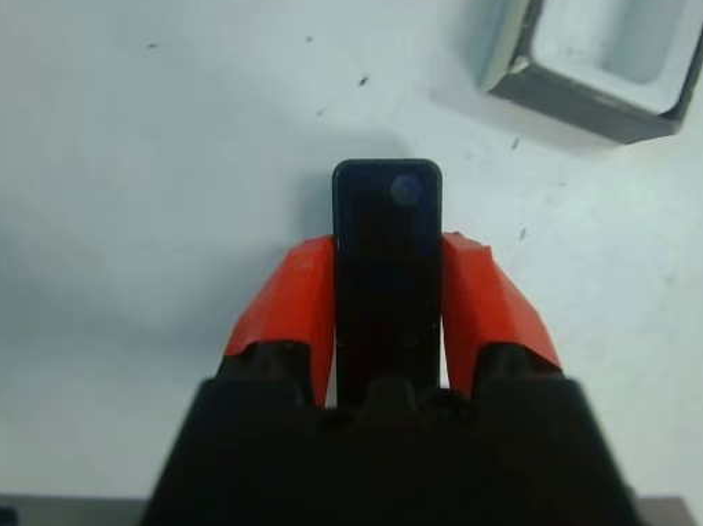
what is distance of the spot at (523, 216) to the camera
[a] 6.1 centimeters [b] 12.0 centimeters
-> b
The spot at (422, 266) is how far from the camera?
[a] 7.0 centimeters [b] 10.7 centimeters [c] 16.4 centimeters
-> b
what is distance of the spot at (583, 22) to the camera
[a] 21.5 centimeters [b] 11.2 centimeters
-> b
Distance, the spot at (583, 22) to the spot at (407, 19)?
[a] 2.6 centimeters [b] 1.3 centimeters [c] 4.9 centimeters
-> c
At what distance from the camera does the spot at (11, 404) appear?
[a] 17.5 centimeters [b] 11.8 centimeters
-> b
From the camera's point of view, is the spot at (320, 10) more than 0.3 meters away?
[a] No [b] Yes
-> a
